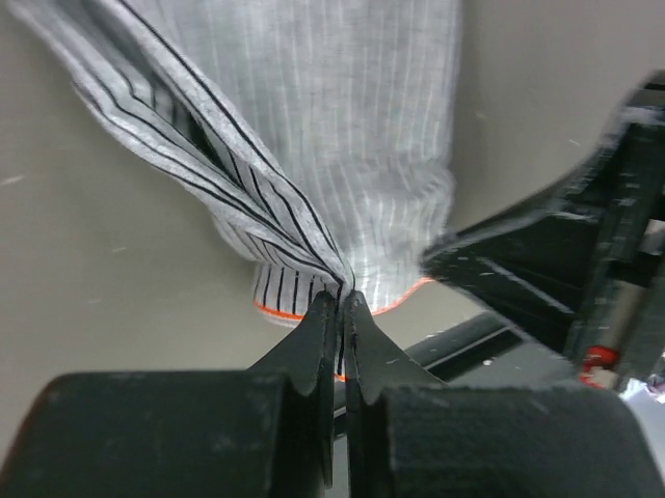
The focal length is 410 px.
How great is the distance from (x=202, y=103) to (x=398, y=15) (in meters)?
0.090

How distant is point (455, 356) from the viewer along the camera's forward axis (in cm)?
26.7

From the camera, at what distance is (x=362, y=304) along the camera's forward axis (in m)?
0.129

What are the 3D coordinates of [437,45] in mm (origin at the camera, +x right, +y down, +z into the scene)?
(43, -87, 172)

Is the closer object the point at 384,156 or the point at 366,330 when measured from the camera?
the point at 366,330

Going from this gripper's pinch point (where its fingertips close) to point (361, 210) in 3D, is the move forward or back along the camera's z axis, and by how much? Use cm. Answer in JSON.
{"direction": "forward", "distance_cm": 2.8}

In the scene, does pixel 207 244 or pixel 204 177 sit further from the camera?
pixel 207 244

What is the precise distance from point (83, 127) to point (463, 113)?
16.7 cm

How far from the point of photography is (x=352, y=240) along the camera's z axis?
17.9 cm

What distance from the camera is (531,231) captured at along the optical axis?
160 mm

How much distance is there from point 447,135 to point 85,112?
152 millimetres

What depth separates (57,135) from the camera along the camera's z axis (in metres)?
0.137

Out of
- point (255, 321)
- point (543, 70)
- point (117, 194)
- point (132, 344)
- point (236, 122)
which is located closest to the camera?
point (236, 122)

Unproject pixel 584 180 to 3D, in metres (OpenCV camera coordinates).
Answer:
(0.081, -0.023, 0.132)

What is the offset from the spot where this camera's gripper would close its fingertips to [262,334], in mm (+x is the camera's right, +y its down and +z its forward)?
(-37, 22, 47)

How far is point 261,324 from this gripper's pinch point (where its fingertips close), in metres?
0.061

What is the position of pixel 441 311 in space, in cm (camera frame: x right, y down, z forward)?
(6.2, 3.7, 24.2)

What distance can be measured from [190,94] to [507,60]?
0.528 ft

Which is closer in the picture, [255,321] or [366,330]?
[366,330]

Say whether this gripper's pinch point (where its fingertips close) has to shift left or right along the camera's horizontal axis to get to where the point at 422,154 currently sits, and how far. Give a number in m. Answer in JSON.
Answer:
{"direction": "right", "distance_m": 0.039}

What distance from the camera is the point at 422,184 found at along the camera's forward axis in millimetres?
190

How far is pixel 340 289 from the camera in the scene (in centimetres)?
14.8

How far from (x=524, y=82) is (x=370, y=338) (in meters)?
0.184

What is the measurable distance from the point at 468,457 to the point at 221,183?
0.414ft

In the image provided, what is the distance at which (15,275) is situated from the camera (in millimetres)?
145

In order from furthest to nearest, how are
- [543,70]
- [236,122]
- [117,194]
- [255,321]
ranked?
1. [543,70]
2. [255,321]
3. [117,194]
4. [236,122]

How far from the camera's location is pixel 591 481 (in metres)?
0.029
